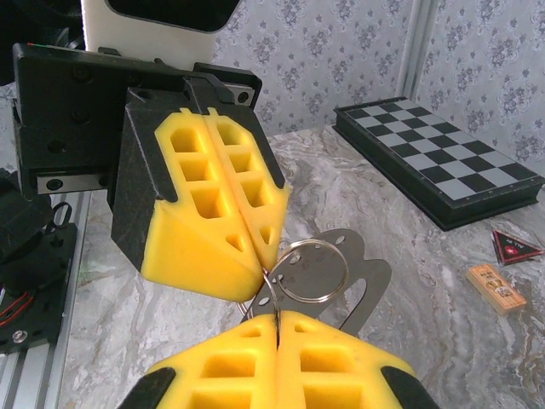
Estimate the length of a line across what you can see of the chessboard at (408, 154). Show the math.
Physical span ≈ 36.5 cm
Edge pixels: (335, 111), (506, 211)
Apparent span = √((506 - 335)² + (211 - 111)²) = 198 px
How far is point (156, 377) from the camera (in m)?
0.062
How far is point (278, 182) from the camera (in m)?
0.123
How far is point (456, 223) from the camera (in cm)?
47.5
